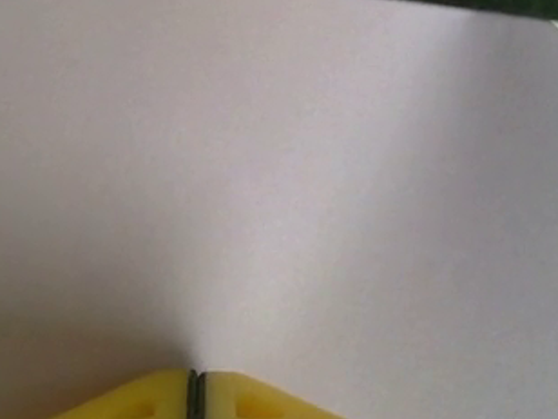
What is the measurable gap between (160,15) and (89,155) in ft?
0.062

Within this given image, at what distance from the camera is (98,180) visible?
8.3 cm

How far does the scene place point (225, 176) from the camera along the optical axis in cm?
9.2

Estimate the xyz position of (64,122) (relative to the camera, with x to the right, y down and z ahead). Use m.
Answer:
(-0.025, -0.010, 0.079)

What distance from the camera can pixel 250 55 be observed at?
91 millimetres

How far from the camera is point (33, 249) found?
80 mm

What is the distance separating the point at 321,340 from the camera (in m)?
0.105

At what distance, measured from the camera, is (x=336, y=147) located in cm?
10.1

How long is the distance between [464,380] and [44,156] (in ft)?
0.258

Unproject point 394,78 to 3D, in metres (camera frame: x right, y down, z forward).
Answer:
(0.016, -0.019, 0.104)

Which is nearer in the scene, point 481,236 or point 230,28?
point 230,28

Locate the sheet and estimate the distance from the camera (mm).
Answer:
[138, 171], 85 mm

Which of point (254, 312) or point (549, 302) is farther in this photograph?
point (549, 302)

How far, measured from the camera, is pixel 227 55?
89mm

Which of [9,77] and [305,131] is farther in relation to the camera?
[305,131]

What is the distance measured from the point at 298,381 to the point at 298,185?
28 mm

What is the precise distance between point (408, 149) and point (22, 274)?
0.191 feet

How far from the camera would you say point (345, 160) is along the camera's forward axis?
0.334 feet
